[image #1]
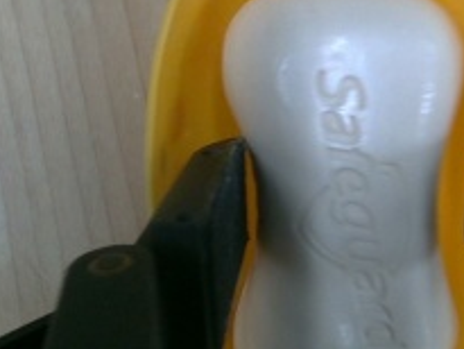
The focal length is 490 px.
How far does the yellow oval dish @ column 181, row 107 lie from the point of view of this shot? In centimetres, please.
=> 13.7 cm
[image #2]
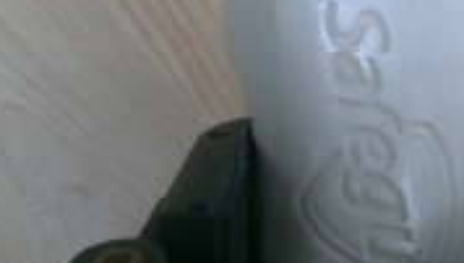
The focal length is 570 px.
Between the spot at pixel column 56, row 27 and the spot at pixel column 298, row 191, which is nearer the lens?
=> The spot at pixel column 298, row 191
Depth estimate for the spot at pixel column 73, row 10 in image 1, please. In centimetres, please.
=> 14.6 cm
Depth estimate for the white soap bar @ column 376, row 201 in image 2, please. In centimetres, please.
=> 8.0 cm
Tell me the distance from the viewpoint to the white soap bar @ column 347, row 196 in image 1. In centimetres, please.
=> 8.4 cm
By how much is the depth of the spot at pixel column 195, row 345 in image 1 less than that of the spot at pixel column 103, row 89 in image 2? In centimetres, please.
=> 8.8 cm
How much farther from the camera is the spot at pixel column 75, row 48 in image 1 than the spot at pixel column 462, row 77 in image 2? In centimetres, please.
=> 6.8 cm
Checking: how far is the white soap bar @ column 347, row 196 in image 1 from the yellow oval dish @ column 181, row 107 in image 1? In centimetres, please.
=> 6.6 cm
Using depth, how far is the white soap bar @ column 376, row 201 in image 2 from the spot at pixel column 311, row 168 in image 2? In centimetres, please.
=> 1.1 cm
